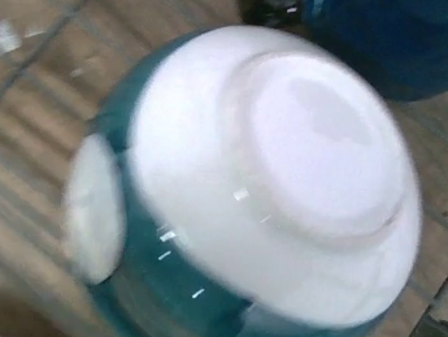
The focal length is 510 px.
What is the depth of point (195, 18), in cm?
22.6
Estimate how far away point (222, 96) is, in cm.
13.0
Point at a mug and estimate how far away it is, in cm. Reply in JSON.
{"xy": [242, 193], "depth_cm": 12.1}
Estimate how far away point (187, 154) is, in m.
0.125
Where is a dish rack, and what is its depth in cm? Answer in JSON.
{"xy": [43, 30], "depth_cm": 21.5}
